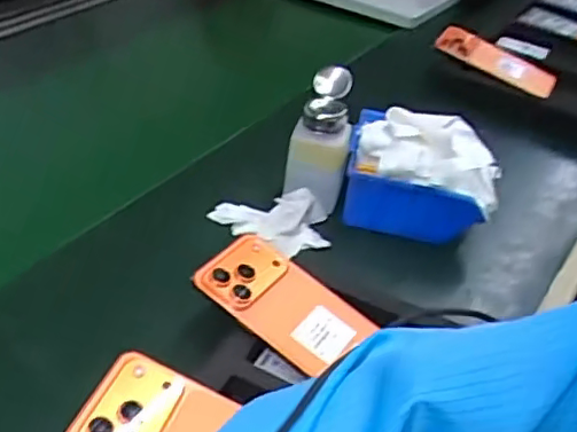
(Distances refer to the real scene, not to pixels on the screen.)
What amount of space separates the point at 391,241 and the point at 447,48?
0.327m

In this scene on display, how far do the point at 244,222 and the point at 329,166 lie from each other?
3.71 inches

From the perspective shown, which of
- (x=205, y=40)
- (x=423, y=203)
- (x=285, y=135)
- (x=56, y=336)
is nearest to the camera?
(x=56, y=336)

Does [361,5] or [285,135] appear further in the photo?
[361,5]

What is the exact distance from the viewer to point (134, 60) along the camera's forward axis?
4.771 feet

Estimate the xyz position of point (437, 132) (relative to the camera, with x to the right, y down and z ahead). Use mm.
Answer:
(138, -77, 624)

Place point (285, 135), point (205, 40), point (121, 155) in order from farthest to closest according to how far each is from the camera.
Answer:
1. point (121, 155)
2. point (205, 40)
3. point (285, 135)

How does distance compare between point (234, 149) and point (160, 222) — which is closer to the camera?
point (160, 222)

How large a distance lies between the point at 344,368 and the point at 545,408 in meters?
0.104

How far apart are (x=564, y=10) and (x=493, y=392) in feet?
2.606

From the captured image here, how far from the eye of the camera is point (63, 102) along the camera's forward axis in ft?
5.241

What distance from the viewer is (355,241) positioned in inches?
24.66

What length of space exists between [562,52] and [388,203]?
0.431 m

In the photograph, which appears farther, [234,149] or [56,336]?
[234,149]

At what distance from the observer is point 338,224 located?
0.635m

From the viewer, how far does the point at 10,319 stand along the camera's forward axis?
0.486 m

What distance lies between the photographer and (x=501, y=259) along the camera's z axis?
635 mm

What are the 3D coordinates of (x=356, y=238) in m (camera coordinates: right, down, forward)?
(0.063, 0.021, 0.628)

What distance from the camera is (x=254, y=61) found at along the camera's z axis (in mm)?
1442

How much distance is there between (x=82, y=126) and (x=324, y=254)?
1.255 m

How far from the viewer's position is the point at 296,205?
2.026ft

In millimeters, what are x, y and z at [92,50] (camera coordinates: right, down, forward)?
(-403, -340, 1388)

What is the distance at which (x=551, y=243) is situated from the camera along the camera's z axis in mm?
655
